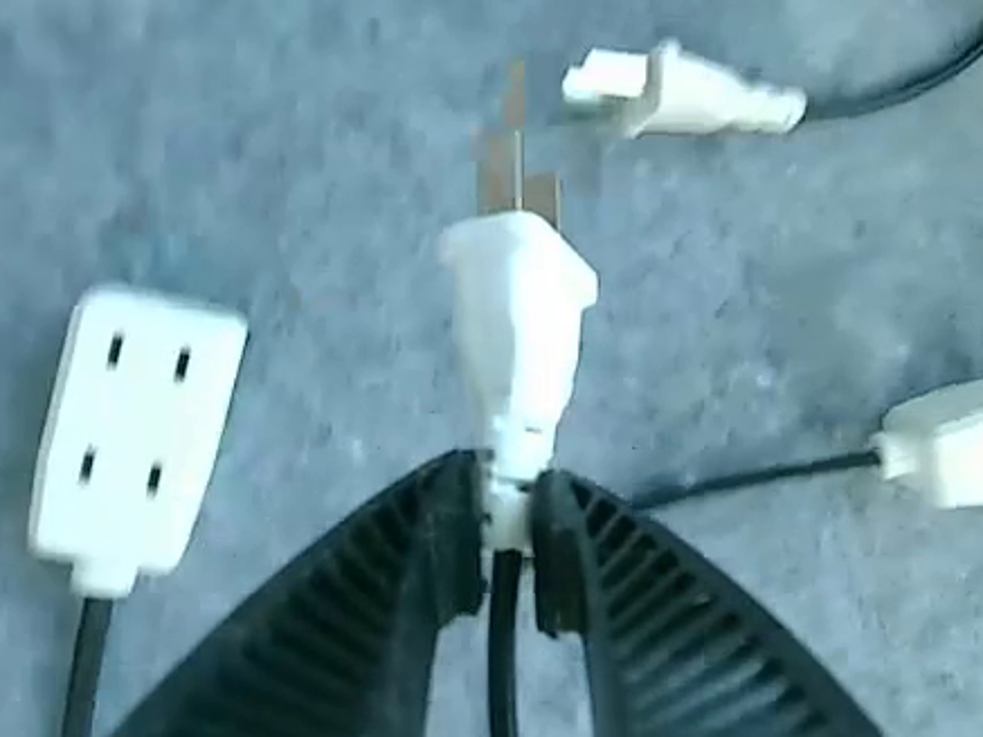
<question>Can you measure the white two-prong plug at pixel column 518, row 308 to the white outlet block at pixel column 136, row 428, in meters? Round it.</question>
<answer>Approximately 0.09 m</answer>
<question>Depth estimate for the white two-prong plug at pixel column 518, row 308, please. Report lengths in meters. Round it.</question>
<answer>Approximately 0.13 m</answer>
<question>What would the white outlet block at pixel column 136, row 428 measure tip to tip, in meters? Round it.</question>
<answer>Approximately 0.06 m</answer>
